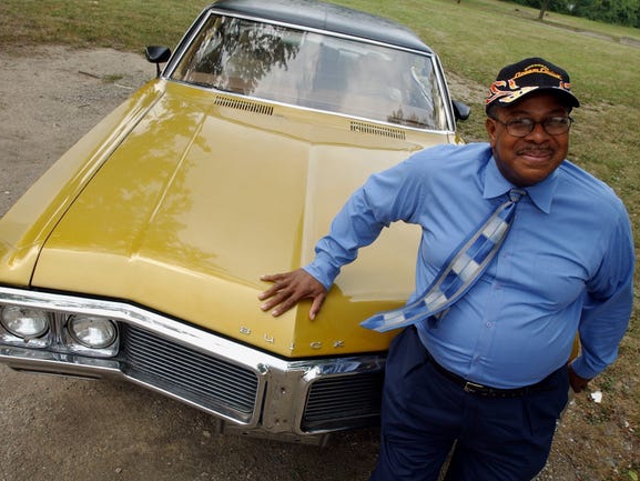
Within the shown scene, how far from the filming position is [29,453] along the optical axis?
2.38 meters

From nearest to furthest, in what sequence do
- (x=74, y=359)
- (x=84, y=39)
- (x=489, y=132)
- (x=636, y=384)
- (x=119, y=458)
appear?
1. (x=489, y=132)
2. (x=74, y=359)
3. (x=119, y=458)
4. (x=636, y=384)
5. (x=84, y=39)

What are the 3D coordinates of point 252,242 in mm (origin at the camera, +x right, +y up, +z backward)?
(-256, -8, -2102)

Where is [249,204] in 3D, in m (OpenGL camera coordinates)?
(-0.29, 0.15, -2.30)

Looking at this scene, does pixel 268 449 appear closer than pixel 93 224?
No

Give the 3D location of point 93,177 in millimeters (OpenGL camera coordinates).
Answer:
(-953, 267, -2357)

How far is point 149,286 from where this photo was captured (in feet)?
6.26

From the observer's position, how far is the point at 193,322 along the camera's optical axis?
188 cm

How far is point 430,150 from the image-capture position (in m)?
1.80

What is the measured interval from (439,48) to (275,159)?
13.0 meters

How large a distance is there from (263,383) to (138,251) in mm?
647

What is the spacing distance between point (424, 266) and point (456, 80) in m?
9.98

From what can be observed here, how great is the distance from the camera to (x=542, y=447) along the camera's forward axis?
1.80m

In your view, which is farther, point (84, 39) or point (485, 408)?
point (84, 39)

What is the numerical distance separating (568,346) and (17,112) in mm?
6100

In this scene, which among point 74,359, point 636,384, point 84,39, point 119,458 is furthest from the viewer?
point 84,39

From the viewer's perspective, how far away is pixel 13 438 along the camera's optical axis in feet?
8.01

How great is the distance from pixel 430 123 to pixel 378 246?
1495 millimetres

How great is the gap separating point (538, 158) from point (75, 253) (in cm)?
156

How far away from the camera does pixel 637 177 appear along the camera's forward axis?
283 inches

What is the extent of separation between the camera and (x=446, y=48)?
47.8ft

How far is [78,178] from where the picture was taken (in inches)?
92.6

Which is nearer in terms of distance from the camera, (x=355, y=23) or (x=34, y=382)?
(x=34, y=382)
